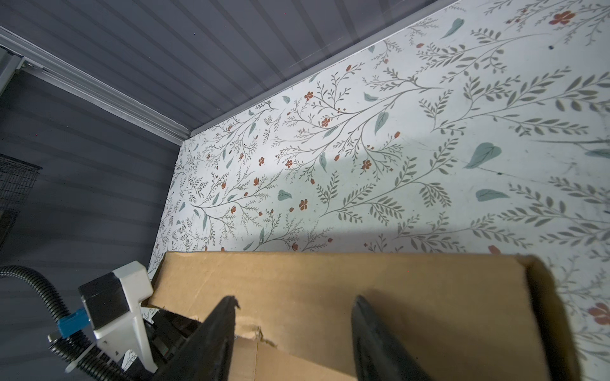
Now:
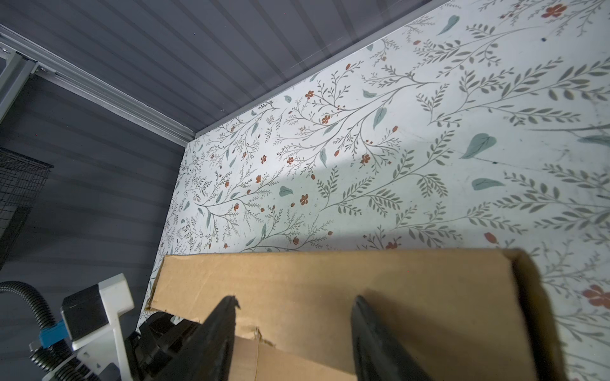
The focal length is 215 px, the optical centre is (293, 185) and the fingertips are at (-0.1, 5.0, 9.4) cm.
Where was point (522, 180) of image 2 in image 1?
[527, 193]
